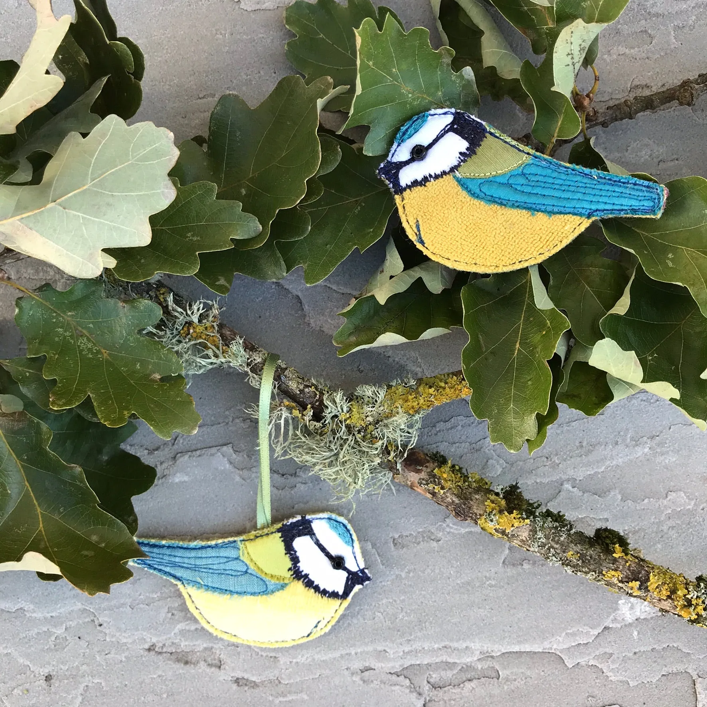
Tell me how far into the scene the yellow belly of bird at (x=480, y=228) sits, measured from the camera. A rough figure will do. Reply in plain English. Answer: Roughly 29 cm from the viewpoint.
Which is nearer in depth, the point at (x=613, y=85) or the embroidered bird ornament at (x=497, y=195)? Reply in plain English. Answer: That's the embroidered bird ornament at (x=497, y=195).
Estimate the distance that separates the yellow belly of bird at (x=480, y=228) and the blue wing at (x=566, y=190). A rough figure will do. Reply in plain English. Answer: approx 3 cm
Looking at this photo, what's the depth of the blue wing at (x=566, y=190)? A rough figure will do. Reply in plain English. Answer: It's about 28 cm away.
